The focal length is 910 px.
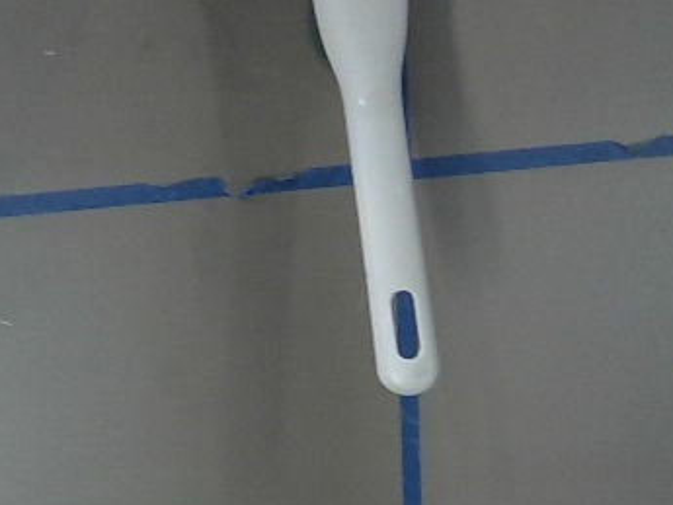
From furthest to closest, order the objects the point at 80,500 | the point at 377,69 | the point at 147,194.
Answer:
the point at 80,500
the point at 147,194
the point at 377,69

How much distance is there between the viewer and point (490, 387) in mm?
468

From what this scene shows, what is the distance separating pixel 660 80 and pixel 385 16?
15.4cm

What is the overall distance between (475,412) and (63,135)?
0.806ft

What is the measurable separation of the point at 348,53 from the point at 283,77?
5.7cm

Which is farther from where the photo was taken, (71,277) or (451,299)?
(451,299)

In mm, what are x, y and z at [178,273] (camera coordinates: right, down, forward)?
(-76, 10, 429)

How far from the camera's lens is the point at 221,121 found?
416 millimetres

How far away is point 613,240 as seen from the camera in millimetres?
460

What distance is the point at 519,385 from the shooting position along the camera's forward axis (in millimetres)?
470

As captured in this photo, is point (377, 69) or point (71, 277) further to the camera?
point (71, 277)

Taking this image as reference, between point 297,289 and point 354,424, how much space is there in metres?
0.078

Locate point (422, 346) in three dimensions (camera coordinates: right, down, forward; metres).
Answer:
(0.034, 0.037, 0.363)

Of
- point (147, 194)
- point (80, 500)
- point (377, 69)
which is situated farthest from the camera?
point (80, 500)

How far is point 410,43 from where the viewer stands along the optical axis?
0.422 metres

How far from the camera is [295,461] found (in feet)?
1.511

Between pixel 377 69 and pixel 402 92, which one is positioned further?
pixel 402 92

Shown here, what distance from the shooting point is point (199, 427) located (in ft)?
1.471

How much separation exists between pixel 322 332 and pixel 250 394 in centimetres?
4.8

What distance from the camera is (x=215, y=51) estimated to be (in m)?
0.409

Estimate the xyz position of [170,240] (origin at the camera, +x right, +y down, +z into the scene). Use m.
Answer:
(-0.078, -0.006, 0.424)

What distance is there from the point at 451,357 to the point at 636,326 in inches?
3.72

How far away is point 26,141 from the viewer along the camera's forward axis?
1.324ft
